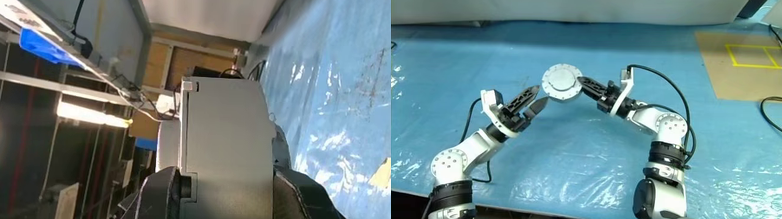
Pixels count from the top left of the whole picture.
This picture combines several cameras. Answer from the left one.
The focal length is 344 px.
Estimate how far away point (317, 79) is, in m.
0.499
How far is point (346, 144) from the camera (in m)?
0.351
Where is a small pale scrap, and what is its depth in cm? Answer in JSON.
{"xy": [382, 175], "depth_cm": 27.1}
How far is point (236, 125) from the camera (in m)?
0.098
